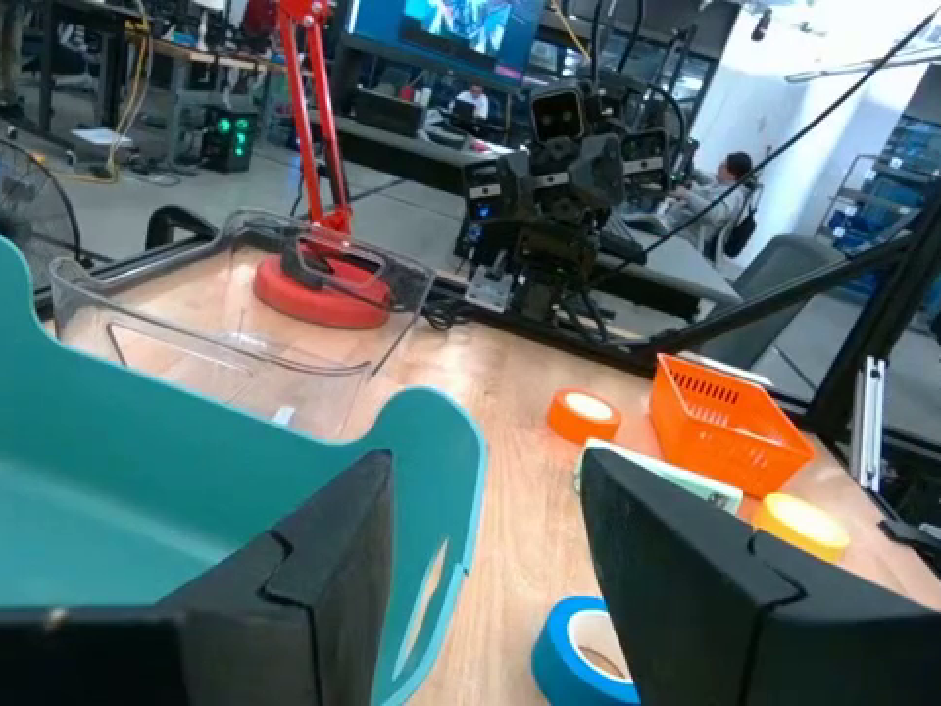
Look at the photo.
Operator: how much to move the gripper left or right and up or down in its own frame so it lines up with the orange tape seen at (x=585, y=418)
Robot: right: 12.1cm, down: 17.2cm
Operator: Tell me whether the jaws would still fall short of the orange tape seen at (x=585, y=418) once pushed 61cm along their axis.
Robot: no
